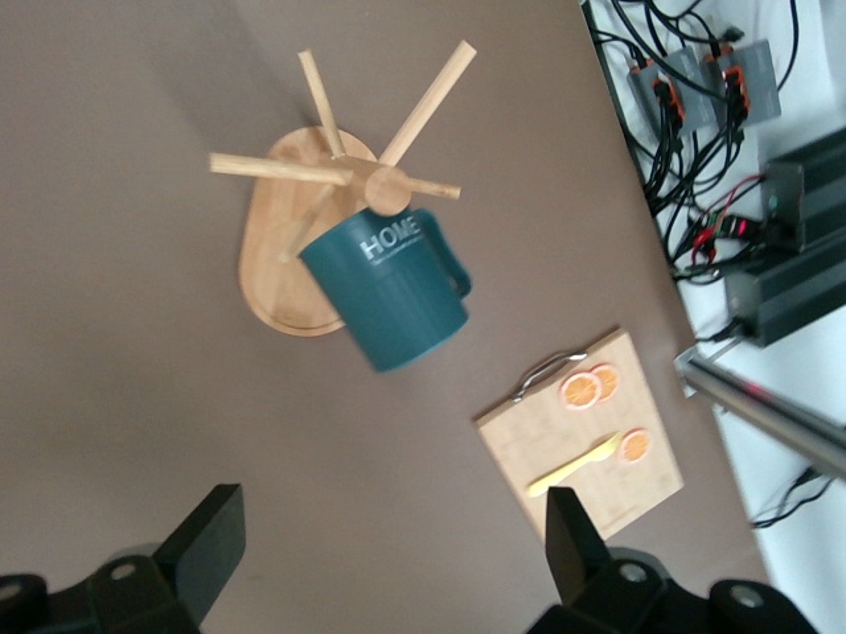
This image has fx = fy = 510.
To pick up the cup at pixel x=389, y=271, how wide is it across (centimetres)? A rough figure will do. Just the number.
9
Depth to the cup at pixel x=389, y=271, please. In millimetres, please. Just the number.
314
